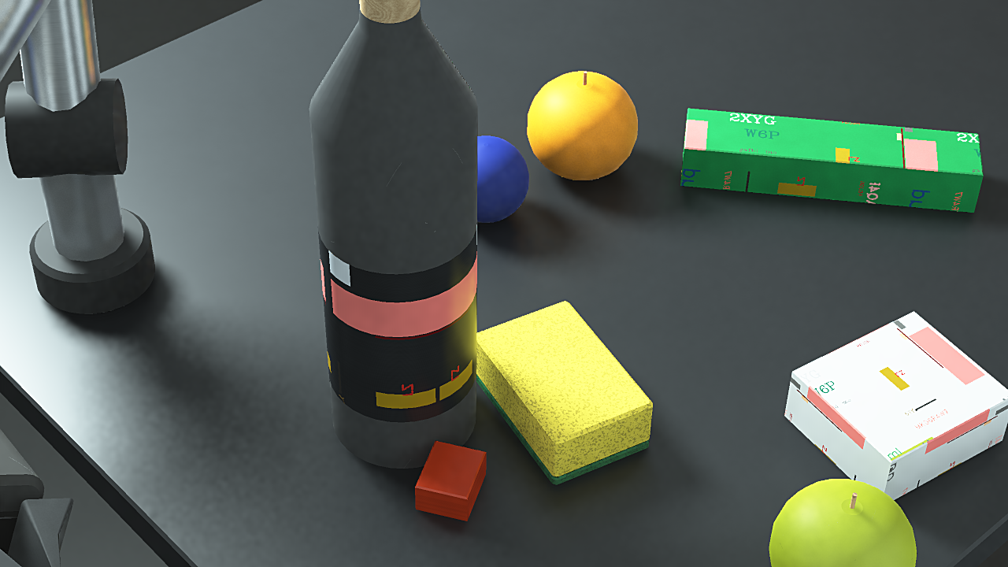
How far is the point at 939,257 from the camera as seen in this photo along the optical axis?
1189 mm

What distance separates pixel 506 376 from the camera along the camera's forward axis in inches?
41.20

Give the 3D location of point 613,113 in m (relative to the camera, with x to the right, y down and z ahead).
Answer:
(0.075, -0.116, 1.200)

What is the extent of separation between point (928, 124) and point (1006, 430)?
12.18 inches

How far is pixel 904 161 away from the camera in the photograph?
1210mm

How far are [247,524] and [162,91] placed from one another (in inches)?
17.01

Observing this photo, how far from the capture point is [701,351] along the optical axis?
1.12 metres

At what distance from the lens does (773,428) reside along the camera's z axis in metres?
1.07

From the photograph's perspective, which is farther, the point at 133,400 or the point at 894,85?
the point at 894,85

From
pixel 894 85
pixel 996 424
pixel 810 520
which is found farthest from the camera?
pixel 894 85

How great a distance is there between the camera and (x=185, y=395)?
108.3cm

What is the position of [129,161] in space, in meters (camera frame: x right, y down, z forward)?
(-0.268, -0.088, 1.254)

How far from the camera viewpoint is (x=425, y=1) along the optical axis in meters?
1.41

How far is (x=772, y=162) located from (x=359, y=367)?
0.37m

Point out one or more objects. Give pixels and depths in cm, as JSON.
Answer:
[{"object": "box", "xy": [831, 160], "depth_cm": 121.0}, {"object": "block", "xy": [450, 480], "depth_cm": 100.7}]

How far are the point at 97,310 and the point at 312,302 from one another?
138 millimetres

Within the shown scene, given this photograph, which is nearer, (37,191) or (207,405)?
(207,405)

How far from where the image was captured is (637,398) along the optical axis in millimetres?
1033
